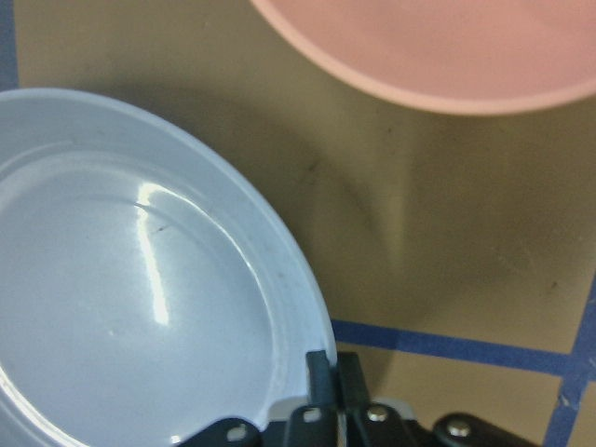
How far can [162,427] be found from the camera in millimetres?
204

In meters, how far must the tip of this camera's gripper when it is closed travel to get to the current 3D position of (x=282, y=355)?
0.03

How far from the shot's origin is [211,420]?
200mm

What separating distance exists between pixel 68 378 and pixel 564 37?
0.24 m

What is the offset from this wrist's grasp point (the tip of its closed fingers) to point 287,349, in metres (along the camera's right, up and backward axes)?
(-0.018, 0.005, -0.022)

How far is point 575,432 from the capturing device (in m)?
0.18

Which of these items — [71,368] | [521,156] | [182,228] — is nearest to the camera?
[521,156]

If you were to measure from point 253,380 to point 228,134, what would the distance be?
0.358 feet

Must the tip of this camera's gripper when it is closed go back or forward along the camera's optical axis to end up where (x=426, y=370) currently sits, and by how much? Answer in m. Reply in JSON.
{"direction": "forward", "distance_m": 0.019}

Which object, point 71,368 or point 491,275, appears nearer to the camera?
point 491,275

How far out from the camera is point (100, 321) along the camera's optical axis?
195 millimetres

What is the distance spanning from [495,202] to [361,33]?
0.263 ft

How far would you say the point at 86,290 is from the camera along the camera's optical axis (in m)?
0.19

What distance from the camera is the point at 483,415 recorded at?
18.0 cm

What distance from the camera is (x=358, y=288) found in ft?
0.57

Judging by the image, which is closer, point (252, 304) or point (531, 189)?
point (531, 189)

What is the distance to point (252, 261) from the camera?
6.90 inches

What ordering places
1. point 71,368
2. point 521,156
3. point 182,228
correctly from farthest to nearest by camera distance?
1. point 71,368
2. point 182,228
3. point 521,156

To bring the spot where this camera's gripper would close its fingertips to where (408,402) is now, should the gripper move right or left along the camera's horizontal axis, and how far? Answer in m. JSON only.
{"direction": "right", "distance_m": 0.034}

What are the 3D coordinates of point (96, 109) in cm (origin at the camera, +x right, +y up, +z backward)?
(-7.5, 4.0, -15.5)

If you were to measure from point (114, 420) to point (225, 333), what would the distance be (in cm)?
7.5

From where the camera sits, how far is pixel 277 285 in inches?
6.85

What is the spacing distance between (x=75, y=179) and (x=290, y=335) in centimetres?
10.9

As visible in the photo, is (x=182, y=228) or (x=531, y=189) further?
(x=182, y=228)

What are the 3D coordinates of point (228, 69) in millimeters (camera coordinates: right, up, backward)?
(-27, 55, -158)

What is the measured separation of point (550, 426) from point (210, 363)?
0.15 meters

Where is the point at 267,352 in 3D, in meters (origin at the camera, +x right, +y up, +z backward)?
(-0.016, -0.058, -0.189)
